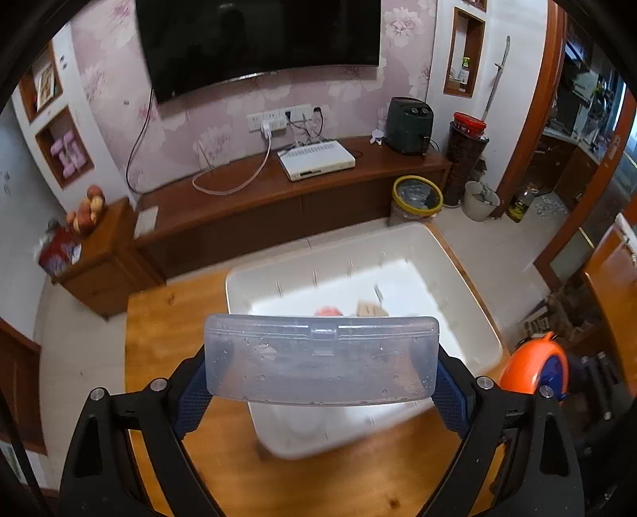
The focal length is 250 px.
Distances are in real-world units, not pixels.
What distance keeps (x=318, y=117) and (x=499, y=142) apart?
3.789 feet

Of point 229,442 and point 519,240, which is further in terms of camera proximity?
point 519,240

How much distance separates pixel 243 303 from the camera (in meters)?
0.348

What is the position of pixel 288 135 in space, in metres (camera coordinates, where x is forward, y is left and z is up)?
(1.160, 0.167, 0.696)

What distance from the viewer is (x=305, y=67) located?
837mm

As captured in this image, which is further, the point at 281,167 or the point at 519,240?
the point at 519,240

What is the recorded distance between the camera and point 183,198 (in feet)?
3.325

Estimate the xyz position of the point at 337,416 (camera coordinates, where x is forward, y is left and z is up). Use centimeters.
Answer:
(27.9, -2.3, -19.9)

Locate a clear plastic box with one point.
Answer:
[321, 360]

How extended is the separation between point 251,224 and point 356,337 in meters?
1.072

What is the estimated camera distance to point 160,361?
0.316 metres

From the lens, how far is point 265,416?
9.80 inches

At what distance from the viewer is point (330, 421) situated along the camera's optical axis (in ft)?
0.901

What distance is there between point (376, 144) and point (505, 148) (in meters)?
0.873

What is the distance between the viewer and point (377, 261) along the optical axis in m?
0.403

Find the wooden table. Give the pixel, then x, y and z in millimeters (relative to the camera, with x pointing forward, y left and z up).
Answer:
(167, 318), at (361, 266, -92)

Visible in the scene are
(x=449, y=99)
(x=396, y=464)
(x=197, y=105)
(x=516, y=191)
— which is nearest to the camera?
(x=396, y=464)

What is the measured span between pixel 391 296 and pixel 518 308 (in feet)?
3.911

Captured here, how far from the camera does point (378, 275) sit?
1.326 ft
